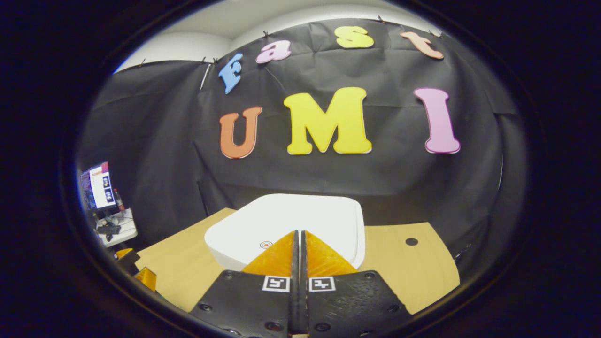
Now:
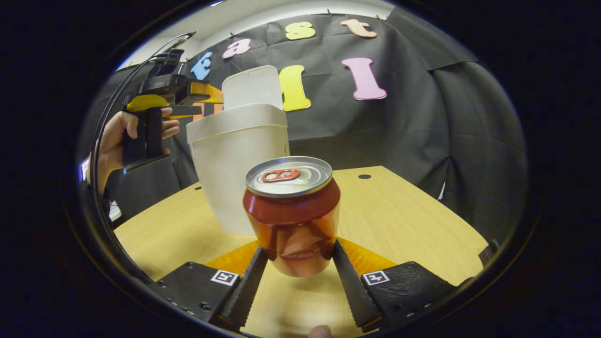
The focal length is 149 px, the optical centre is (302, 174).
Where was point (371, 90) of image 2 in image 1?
[446, 141]
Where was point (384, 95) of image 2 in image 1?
[457, 148]
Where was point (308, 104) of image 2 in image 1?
[368, 148]
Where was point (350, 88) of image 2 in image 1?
[422, 134]
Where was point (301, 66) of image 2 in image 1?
[363, 90]
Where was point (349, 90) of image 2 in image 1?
[420, 137]
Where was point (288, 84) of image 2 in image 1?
[345, 114]
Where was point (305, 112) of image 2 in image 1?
[363, 158]
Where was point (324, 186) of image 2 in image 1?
moved
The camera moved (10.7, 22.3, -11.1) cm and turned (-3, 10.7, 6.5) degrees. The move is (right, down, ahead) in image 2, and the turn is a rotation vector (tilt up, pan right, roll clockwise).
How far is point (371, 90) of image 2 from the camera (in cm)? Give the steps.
In image 1: (446, 141)
Lens distortion: too large to triangulate
Depth ≈ 53.5 cm
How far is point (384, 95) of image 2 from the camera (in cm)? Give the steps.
In image 1: (457, 148)
Lens distortion: too large to triangulate
Depth ≈ 52.6 cm
